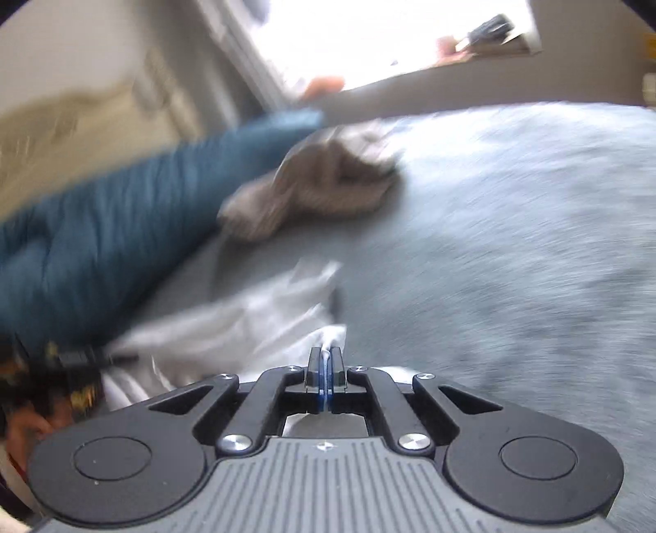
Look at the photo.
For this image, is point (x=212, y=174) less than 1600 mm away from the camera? Yes
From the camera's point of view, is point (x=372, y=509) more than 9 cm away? No
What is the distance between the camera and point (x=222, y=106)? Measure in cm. 144.1 cm
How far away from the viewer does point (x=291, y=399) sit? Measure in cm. 9.0 cm
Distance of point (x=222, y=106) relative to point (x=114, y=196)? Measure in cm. 113.0 cm
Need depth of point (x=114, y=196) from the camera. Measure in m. 0.615 m
